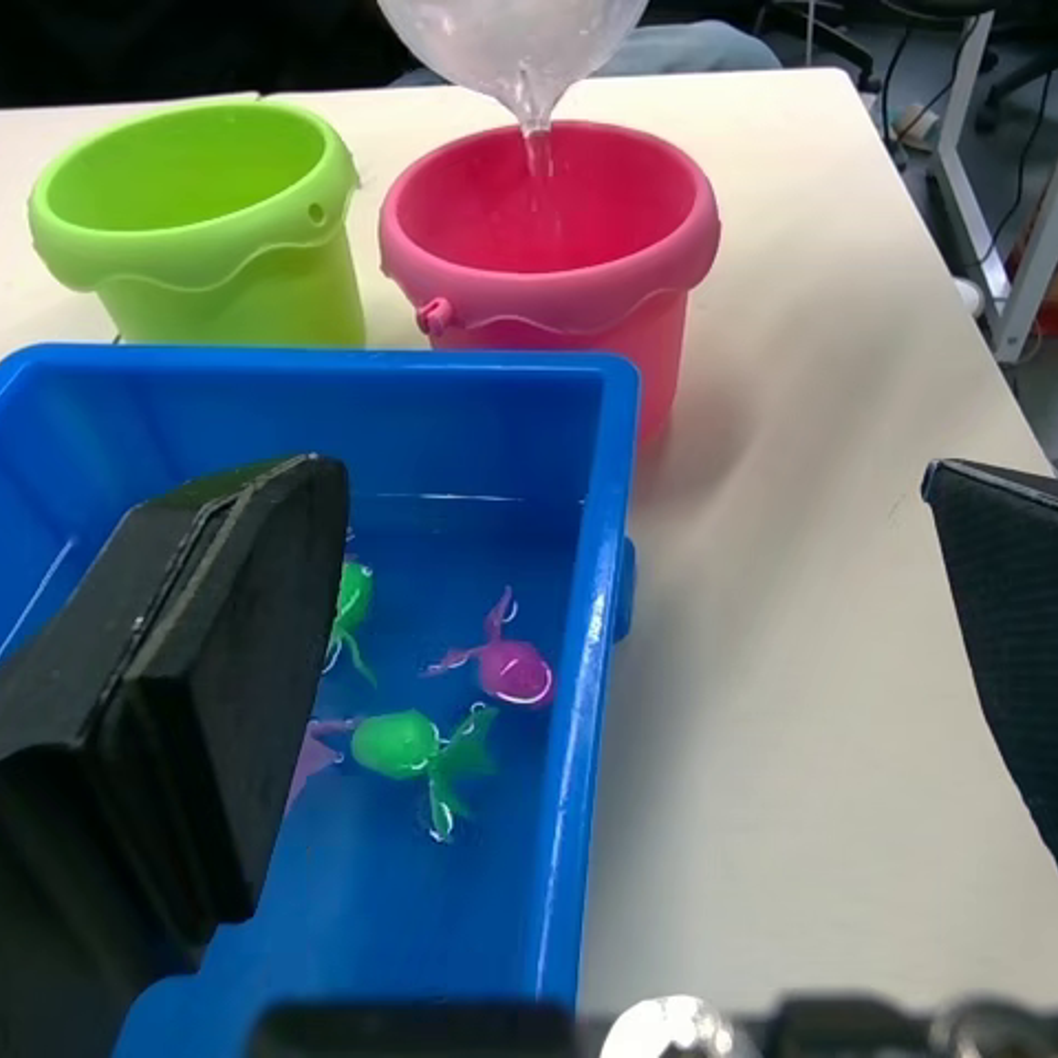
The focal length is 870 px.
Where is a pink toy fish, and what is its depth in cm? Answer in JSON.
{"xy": [512, 673], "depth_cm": 24.7}
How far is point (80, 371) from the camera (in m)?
0.259
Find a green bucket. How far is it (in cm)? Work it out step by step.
Pixel: (247, 214)
Endpoints: (31, 223), (342, 223)
Size in the image = 342 - 31 = 311 px
Physical size: about 10.4 cm
Depth = focal length * physical size / size in the image = 870 * 10.4 / 311 = 29.1 cm
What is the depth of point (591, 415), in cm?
25.2
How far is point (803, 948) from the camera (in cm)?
20.9
